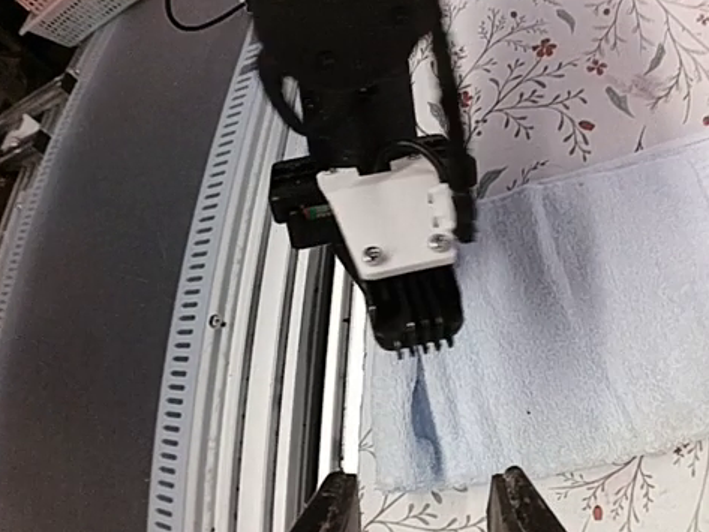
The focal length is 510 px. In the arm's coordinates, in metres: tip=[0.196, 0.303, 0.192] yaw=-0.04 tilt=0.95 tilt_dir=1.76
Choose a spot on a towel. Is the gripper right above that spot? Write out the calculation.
Towel: at (666, 295)
Spot straight below the gripper: (529, 473)
Offset right in the picture ≈ 0.086 m
Offset up in the picture ≈ 0.090 m
Picture right, in the arm's axes = (cos(yaw), sin(yaw)) = (cos(-0.04), sin(-0.04)) = (0.999, -0.040)
Picture up, in the arm's axes = (-sin(yaw), cos(yaw)) = (0.040, 0.999)
Move = offset right × picture right + offset up × picture up = 0.086 × (0.999, -0.040) + 0.090 × (0.040, 0.999) = (0.090, 0.086) m
New position = tip + move = (0.196, 0.303) + (0.090, 0.086) = (0.286, 0.389) m
Distance to move = √(0.090² + 0.086²) = 0.124 m
Lined up (within 0.02 m)? 0.124 ≥ 0.02, so no
